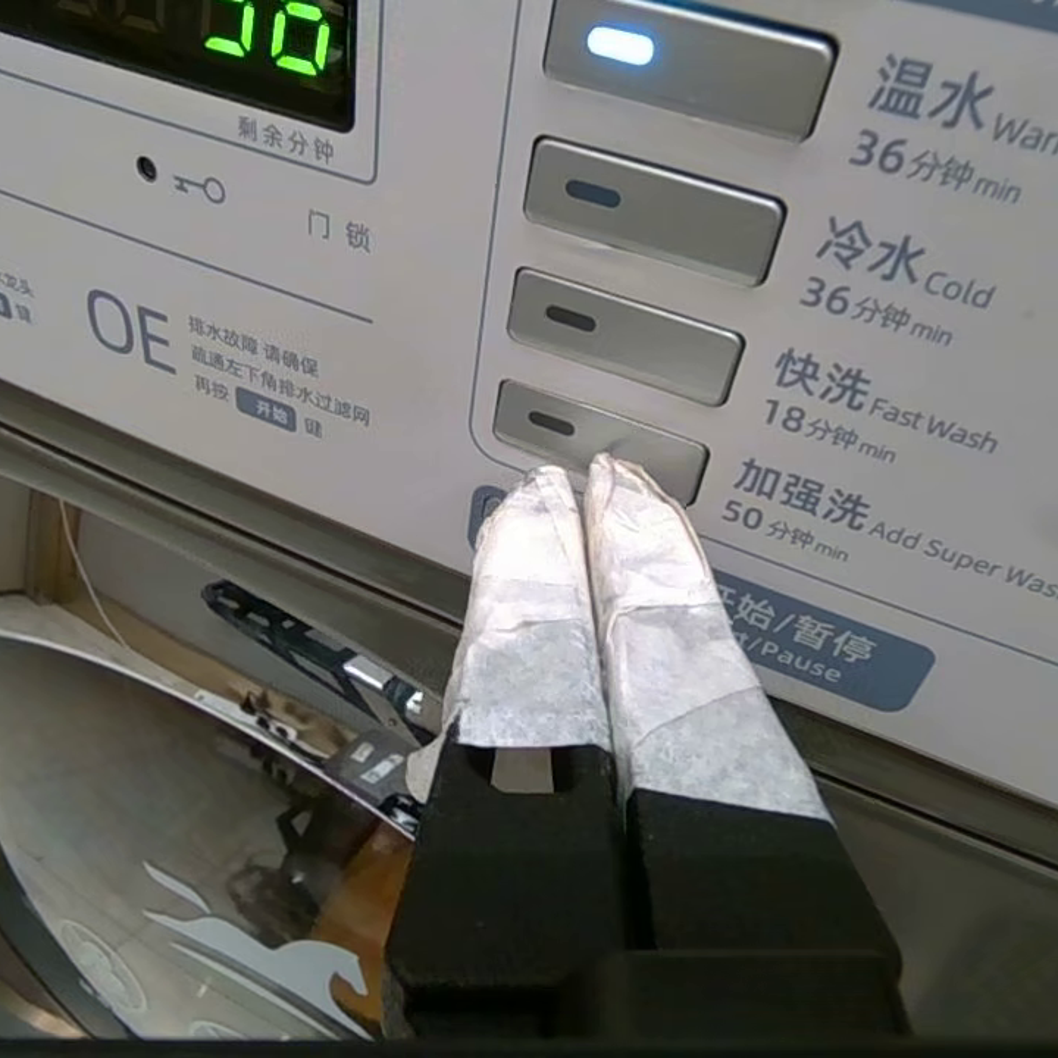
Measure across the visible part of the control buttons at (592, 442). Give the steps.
Physical size ≈ 2.9 cm
Endpoints: (495, 409), (702, 479)
Size in the image = sqrt((702 - 495)^2 + (479 - 409)^2) = 219 px
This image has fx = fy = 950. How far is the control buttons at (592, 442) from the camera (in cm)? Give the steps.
Depth = focal length * physical size / size in the image = 950 * 2.9 / 219 = 12.6 cm
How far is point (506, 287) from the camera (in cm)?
11.9
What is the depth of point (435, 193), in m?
0.12
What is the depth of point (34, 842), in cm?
48.8
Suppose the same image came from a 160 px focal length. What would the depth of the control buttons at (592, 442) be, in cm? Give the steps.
Depth = focal length * physical size / size in the image = 160 * 2.9 / 219 = 2.1 cm
